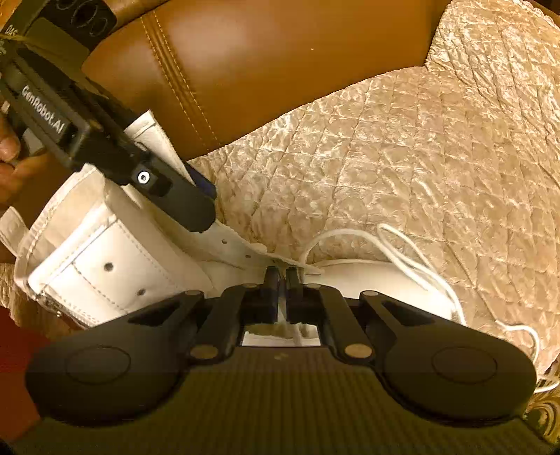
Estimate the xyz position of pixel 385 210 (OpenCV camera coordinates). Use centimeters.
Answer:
(11.3, -1.6, 27.9)

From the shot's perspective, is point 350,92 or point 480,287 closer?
point 480,287

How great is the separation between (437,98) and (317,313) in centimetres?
43.1

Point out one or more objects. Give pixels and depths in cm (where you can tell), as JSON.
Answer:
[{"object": "white leather shoe", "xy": [105, 244]}, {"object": "brown leather sofa", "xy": [245, 69], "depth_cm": 35.3}]

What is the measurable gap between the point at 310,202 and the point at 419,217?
128 millimetres

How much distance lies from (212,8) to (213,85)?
13.4 centimetres

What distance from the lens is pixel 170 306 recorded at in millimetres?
77

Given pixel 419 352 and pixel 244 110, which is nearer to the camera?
pixel 419 352

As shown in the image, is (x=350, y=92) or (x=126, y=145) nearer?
(x=126, y=145)

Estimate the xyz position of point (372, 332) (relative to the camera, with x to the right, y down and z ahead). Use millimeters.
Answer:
(28, 34, 75)

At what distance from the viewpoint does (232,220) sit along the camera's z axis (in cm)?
32.8

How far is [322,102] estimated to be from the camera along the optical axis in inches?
15.54

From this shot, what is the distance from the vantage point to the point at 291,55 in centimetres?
35.5

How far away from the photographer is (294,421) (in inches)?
1.48

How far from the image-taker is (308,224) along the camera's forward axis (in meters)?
0.296

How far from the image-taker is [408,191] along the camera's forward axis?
0.928ft

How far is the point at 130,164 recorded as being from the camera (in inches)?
4.10

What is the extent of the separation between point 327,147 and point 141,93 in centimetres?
30.1
